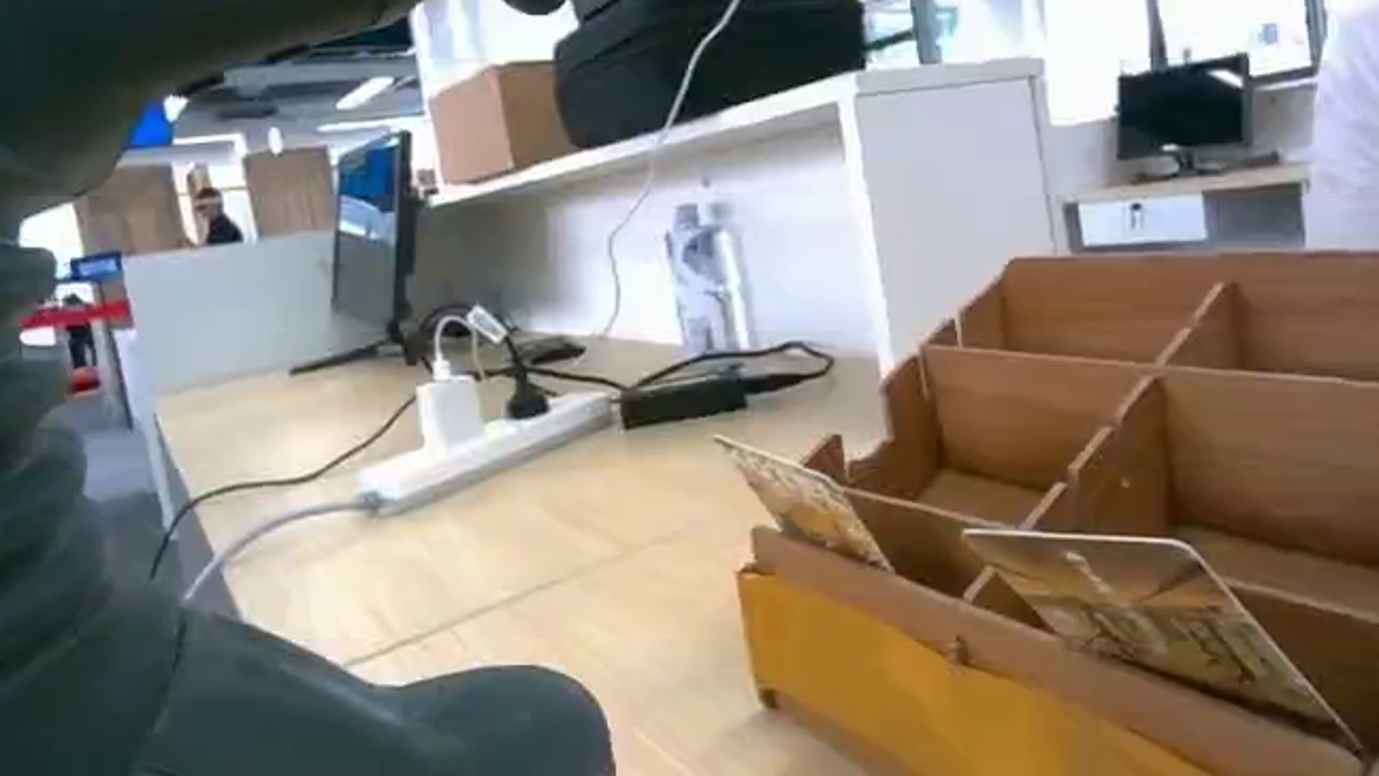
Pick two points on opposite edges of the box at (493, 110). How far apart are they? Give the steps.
Real size ≈ 11.4 cm
Edge pixels: (483, 73), (510, 172)
Size in the image = sqrt((510 - 483)^2 + (172 - 73)^2) = 103 px
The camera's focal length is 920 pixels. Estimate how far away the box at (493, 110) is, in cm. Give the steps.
Depth = focal length * real size / size in the image = 920 * 11.4 / 103 = 101.8 cm
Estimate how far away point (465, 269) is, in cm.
164.6
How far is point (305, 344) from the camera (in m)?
1.565
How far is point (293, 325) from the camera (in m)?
1.560
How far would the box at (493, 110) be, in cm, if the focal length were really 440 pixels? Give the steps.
Depth = focal length * real size / size in the image = 440 * 11.4 / 103 = 48.7 cm
